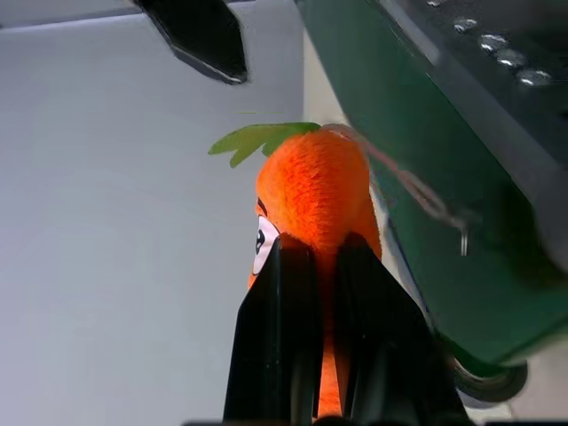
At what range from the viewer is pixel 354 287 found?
70mm

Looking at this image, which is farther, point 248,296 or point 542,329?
point 542,329

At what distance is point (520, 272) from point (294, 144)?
8.0cm

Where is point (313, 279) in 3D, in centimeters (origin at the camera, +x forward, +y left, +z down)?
(7.3, -0.6, 1.3)

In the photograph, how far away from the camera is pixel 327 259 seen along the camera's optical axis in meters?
0.079

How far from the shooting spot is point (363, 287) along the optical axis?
70 millimetres

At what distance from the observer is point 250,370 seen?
6.0cm

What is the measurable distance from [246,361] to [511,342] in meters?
0.115

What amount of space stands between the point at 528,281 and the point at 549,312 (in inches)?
0.53

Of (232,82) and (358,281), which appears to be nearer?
(358,281)

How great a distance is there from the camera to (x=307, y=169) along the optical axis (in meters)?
0.086

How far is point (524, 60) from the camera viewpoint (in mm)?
127

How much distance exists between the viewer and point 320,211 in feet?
0.268

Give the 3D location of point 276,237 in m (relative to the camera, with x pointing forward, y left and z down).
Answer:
(0.085, 0.002, 0.006)

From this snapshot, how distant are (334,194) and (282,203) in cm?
1.3

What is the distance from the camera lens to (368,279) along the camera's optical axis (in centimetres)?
7.2

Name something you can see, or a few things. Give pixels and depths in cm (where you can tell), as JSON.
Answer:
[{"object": "belt", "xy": [406, 178]}, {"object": "toy", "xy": [316, 191], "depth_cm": 8.4}]

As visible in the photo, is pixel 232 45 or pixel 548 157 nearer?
pixel 548 157
